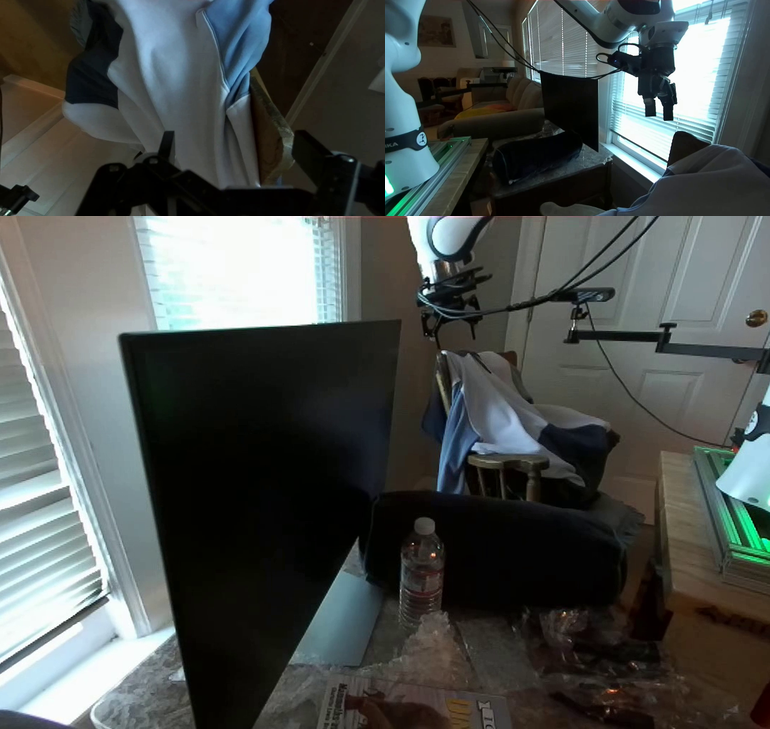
> Estimate the distance from the camera to the hoodie located at (183, 75).
37.1 cm.
> Estimate the distance from the camera to the backrest located at (269, 141).
22.1 cm.
> Estimate the distance from the camera to the surface at (69, 30).
127.2 cm.
> Estimate the distance from the camera to the surface at (167, 72).
37.9 cm.
